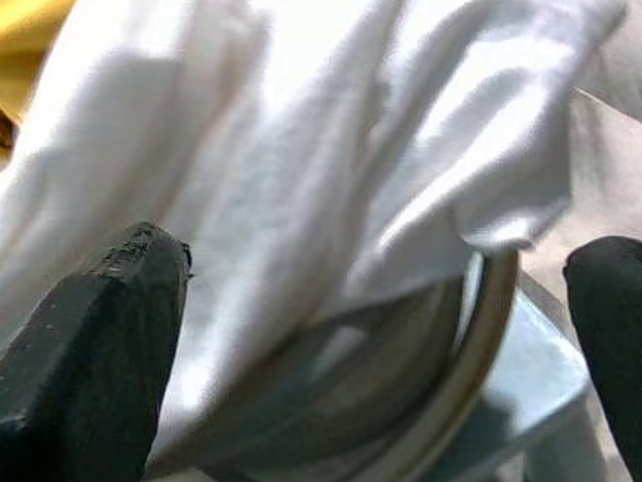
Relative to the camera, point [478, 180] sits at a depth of 16.2 centimetres.
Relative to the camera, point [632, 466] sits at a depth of 8.2 centimetres.
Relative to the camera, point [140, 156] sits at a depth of 15.2 centimetres.
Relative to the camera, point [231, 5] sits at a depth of 15.7 centimetres.
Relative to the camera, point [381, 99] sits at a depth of 16.1 centimetres.
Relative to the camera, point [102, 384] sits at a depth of 6.8 centimetres.
